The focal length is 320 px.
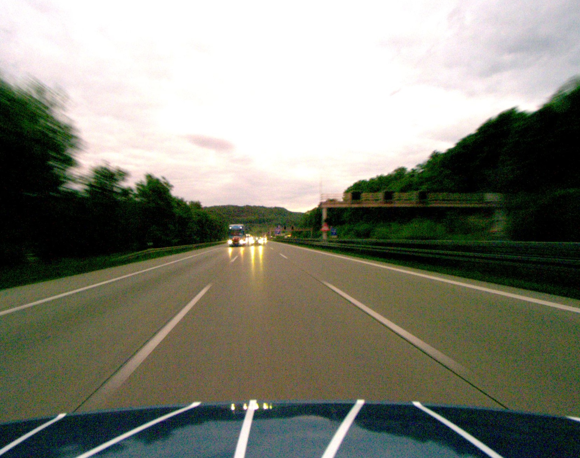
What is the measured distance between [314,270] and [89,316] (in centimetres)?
1024

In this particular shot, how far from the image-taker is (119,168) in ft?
92.3

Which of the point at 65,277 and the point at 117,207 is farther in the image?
the point at 117,207

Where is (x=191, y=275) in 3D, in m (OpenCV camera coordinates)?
(-4.40, 2.08, 13.62)

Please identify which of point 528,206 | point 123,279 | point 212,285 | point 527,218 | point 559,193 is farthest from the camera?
point 527,218

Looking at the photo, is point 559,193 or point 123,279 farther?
point 559,193

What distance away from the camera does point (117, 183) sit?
27.5 metres

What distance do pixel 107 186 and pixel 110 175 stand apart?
1.13 metres

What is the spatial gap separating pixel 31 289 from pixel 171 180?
31221 millimetres

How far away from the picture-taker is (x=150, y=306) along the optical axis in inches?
297

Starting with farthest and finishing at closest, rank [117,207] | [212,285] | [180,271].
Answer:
[117,207], [180,271], [212,285]

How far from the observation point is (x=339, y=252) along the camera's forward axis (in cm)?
2878

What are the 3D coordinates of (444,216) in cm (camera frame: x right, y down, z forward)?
(3198, -260, 7156)

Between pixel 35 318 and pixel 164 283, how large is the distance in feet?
16.6

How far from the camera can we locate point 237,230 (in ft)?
183

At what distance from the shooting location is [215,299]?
837 centimetres

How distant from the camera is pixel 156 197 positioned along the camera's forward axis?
3736 cm

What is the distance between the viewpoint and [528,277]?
410cm

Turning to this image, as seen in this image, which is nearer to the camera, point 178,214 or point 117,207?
point 117,207

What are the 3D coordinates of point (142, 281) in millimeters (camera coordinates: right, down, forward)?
(-5988, 2111, 12127)

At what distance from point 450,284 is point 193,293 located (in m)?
8.14

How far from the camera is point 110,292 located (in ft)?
31.5

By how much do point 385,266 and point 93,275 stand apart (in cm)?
1471
